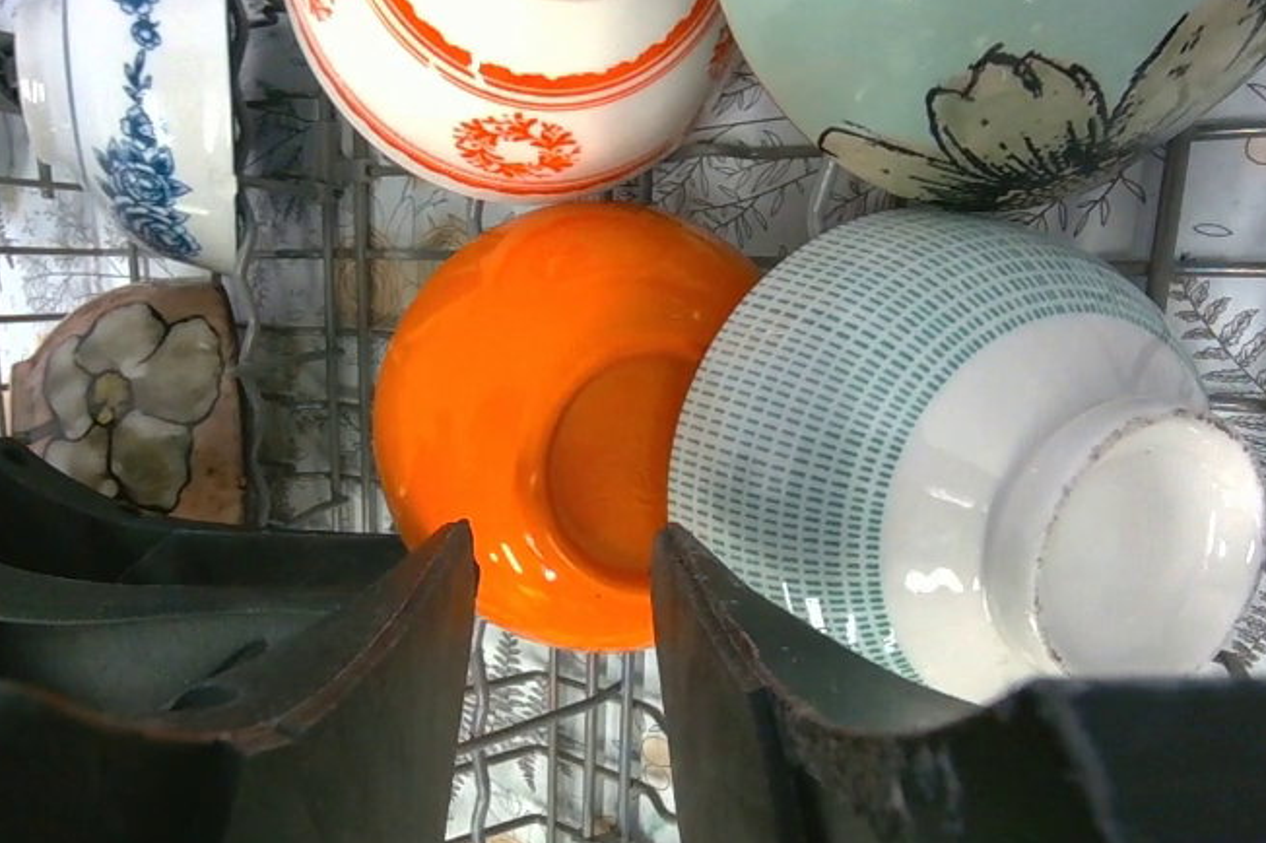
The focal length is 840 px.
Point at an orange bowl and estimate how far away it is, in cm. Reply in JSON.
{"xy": [560, 327], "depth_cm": 17.1}
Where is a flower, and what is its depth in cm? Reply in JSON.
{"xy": [131, 375], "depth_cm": 25.7}
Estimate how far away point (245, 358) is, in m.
0.27
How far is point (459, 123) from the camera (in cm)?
17.6
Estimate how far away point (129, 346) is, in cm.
26.1
